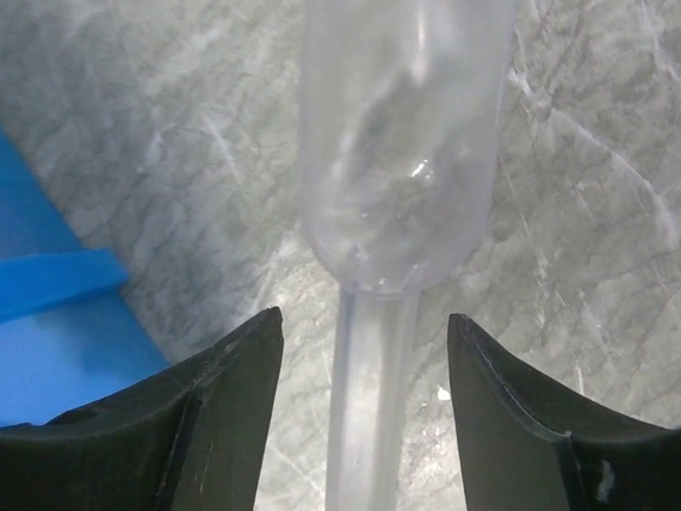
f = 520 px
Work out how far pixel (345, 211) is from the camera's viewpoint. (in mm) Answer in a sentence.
Pixel (345, 211) lies at roughly 190 mm from the camera.
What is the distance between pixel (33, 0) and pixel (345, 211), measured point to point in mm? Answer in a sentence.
Going straight from pixel (33, 0) to pixel (345, 211) covers 151 mm.
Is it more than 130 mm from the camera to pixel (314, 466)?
yes
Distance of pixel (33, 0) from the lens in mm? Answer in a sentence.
By my estimate, pixel (33, 0) is 214 mm from the camera.
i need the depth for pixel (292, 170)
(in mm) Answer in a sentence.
In camera coordinates, pixel (292, 170) has a depth of 200 mm.
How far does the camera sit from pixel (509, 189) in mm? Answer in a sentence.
From the viewpoint of this photo, pixel (509, 189) is 183 mm away.
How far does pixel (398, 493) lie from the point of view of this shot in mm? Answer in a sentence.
From where the picture was taken, pixel (398, 493) is about 206 mm away.
